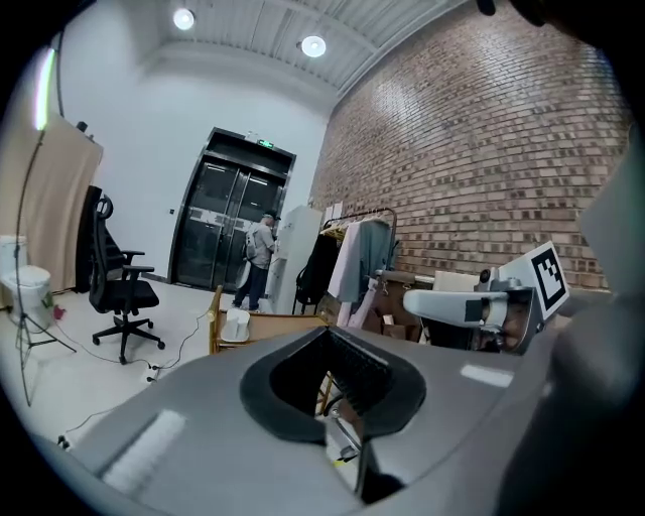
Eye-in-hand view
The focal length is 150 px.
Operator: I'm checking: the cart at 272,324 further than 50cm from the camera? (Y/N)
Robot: Y.
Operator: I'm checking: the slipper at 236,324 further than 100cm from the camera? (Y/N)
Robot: N.
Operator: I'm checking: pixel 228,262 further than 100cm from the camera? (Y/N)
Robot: Y.
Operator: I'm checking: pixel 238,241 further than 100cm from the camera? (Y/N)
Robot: Y.
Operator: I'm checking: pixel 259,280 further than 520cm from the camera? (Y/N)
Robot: N.
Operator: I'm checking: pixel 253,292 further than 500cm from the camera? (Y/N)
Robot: N.
